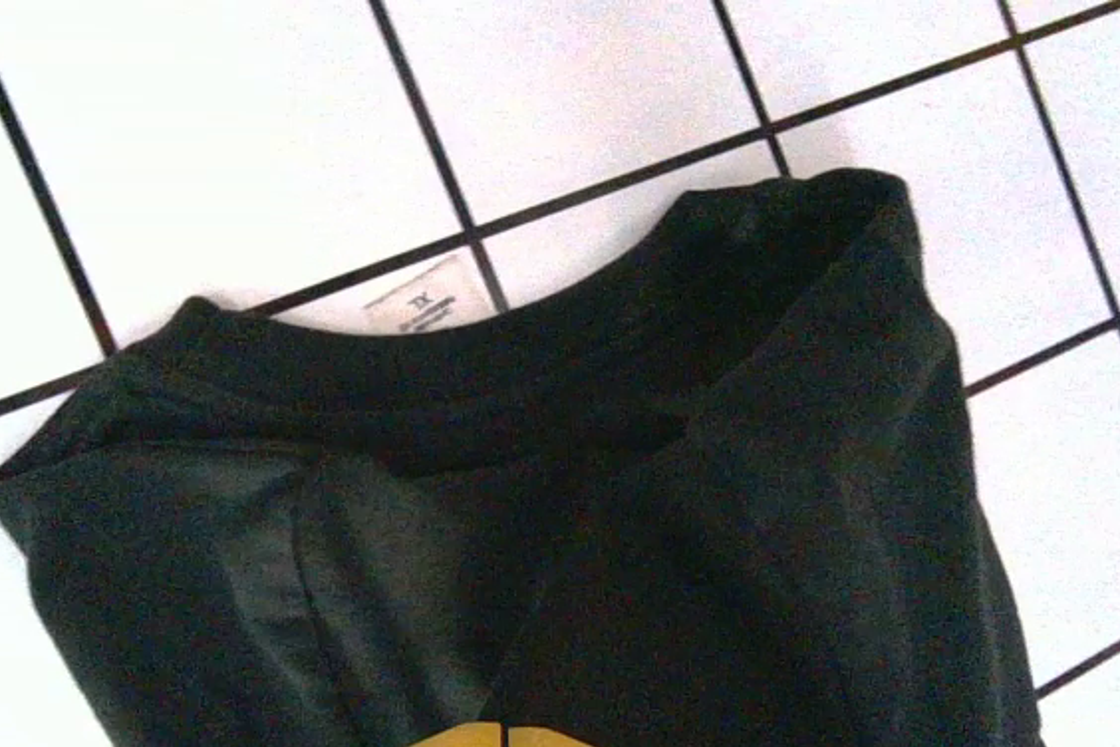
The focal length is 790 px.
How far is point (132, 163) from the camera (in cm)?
20.1
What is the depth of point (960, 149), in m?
0.252
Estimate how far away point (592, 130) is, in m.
0.227
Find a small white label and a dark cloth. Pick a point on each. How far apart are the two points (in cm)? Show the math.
Small white label: at (445, 297), depth ≈ 21.6 cm
Dark cloth: at (217, 541), depth ≈ 19.7 cm
Difference across the image ≈ 8.7 cm
Depth difference = 21.6 - 19.7 = 1.9 cm
Straight-line distance = sqrt(difference across the image^2 + depth difference^2) = sqrt(8.7^2 + 1.9^2) = 8.9 cm
